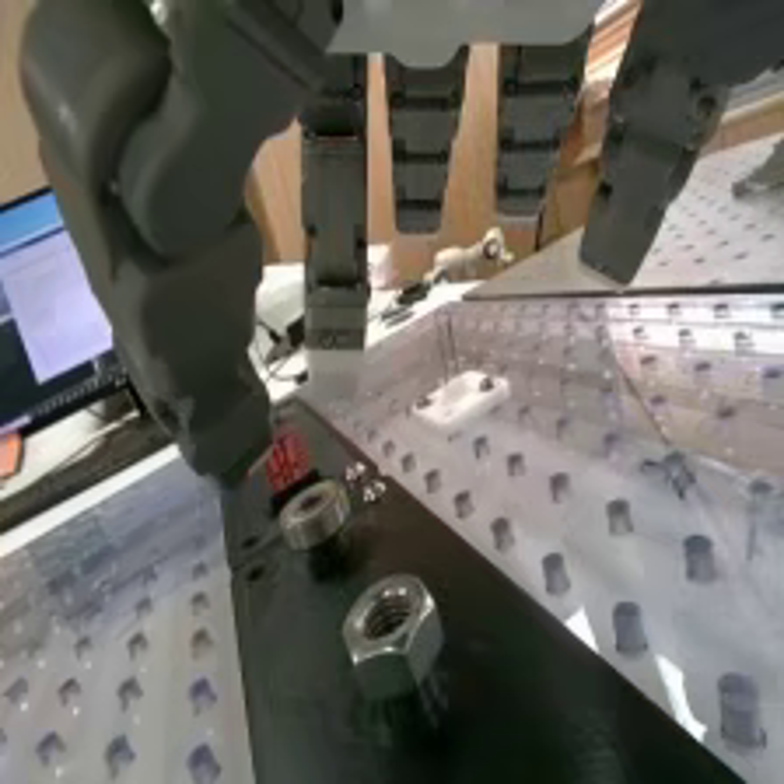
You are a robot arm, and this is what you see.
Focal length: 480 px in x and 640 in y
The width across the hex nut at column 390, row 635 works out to 1.9 centimeters.
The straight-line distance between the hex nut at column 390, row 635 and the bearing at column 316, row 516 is 6.2 centimeters.
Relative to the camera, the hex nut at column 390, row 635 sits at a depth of 9.2 centimeters.
